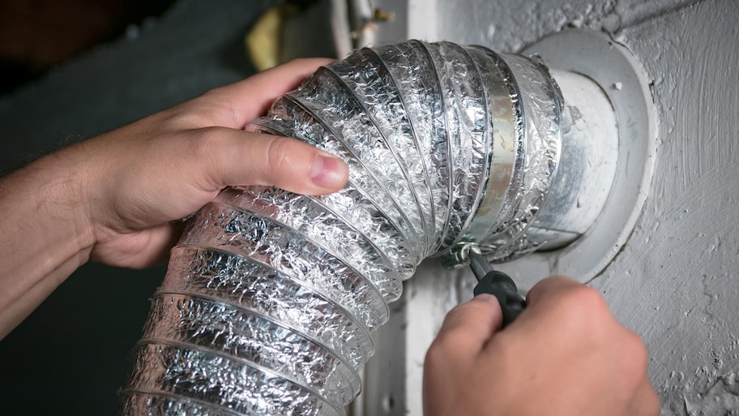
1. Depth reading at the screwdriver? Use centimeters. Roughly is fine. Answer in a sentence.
From the look of it, the screwdriver is 40 cm from the camera.
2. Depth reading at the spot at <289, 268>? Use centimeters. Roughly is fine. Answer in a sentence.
From the look of it, the spot at <289, 268> is 37 cm from the camera.
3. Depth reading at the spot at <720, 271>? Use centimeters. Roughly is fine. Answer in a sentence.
From the look of it, the spot at <720, 271> is 40 cm from the camera.
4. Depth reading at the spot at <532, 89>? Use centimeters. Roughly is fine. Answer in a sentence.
From the look of it, the spot at <532, 89> is 43 cm from the camera.
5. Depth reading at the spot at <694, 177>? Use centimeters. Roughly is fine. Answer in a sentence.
From the look of it, the spot at <694, 177> is 42 cm from the camera.
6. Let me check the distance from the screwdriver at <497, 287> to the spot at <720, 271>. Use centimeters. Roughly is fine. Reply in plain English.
Straight-line distance, the screwdriver at <497, 287> to the spot at <720, 271>: 12 cm.
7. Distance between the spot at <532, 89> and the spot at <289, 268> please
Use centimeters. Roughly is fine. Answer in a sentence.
The Euclidean distance from the spot at <532, 89> to the spot at <289, 268> measures 17 cm.
